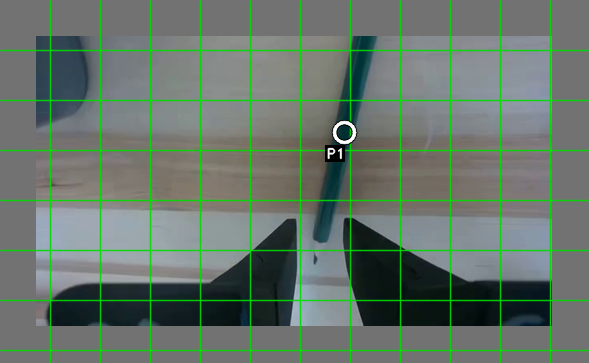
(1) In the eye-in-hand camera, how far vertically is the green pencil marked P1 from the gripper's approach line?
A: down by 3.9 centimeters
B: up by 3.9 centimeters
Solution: B
